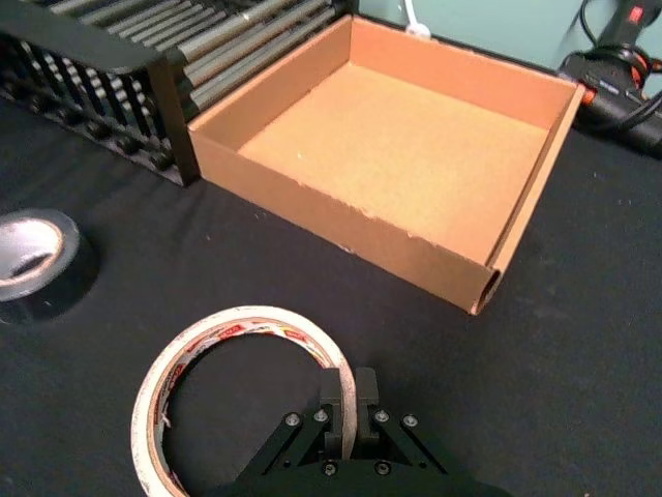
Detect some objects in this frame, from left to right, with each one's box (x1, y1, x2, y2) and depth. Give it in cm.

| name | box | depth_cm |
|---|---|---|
| black tape roll | [0, 209, 98, 324] | 20.2 |
| cardboard box | [189, 16, 583, 314] | 29.3 |
| white cable | [404, 0, 431, 38] | 40.9 |

